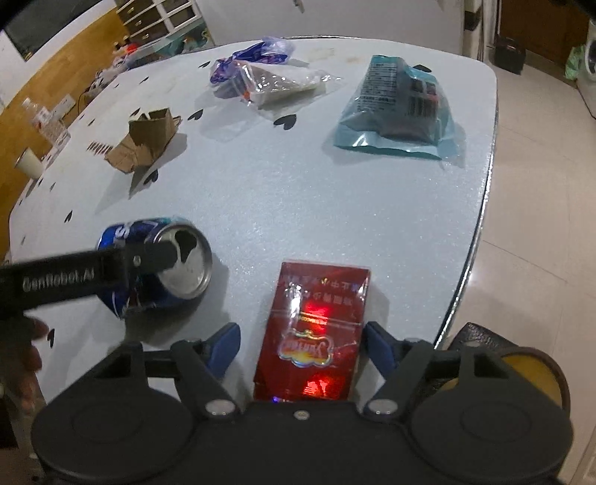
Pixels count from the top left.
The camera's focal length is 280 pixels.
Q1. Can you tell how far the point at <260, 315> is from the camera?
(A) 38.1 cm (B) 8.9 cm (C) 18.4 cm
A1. (C)

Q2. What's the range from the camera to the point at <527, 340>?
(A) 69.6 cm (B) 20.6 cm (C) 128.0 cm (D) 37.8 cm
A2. (A)

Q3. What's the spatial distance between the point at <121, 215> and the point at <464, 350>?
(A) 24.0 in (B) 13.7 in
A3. (B)

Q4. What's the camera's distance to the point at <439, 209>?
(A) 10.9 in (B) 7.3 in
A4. (B)

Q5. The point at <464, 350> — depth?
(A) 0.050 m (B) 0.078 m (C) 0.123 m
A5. (B)

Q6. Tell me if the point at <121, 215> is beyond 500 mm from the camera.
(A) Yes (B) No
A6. (B)

